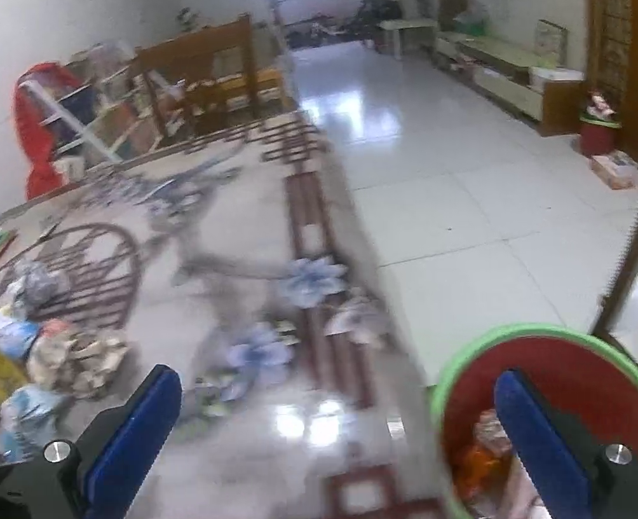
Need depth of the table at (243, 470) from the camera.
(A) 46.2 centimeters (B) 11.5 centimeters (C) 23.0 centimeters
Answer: C
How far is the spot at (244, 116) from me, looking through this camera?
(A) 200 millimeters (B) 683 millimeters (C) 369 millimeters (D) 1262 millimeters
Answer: D
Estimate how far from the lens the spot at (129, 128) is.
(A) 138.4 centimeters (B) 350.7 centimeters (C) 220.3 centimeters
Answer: A
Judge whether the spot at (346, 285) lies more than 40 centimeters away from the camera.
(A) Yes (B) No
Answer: B
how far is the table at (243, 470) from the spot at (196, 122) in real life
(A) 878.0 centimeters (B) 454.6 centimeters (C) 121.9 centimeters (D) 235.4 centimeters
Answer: C
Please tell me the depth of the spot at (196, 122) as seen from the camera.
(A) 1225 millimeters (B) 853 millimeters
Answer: A
